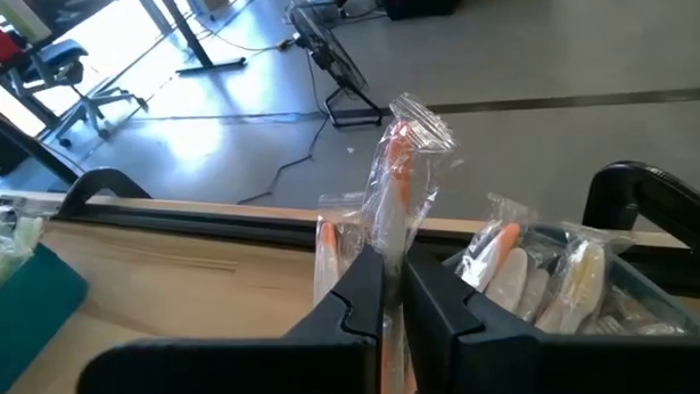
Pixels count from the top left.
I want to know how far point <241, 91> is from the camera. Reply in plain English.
Point <241, 91> has a depth from the camera of 265 centimeters.
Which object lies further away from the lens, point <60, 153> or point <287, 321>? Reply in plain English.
As for point <60, 153> and point <287, 321>, the farther away is point <60, 153>.
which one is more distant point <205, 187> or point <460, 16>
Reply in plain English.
Comparing how far point <205, 187> and point <460, 16> are from the camera, the farther is point <460, 16>.
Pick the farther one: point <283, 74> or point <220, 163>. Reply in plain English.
Comparing how far point <283, 74> and point <220, 163> are from the camera, the farther is point <283, 74>.
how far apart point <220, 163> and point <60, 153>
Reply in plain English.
Measured point to point, point <220, 163> and point <60, 153> are 160 centimeters apart.
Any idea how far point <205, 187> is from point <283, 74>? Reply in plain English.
The straight-line distance between point <205, 187> and point <283, 74> is 107 centimeters.
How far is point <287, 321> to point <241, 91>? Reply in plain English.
The distance separating point <287, 321> and point <241, 91> is roughly 262 centimeters.
